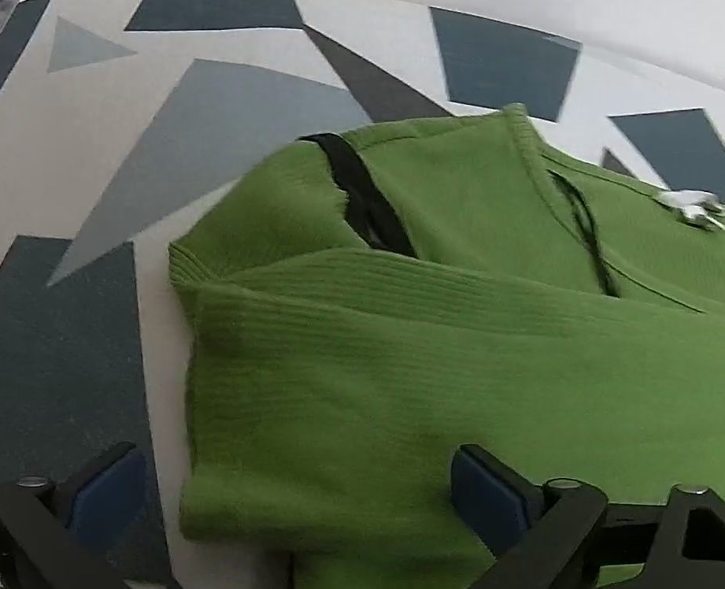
Q1. Any idea how far the spot at [545, 328] is from the spot at [640, 146], in millimeters? Roughly is fine.
A1. 177 millimeters

Q2. Which of the spot at [545, 328] and the spot at [640, 146] is at the front, depth-wise?
A2. The spot at [545, 328]

Q3. Find how much deeper the spot at [112, 101] is than the spot at [168, 494] in this image. Give it in millimeters. Roughly is fine.
A3. 105 millimeters

Q4. Quick sanity check: the spot at [473, 108] more than 200 millimeters out from the camera?
A4. Yep

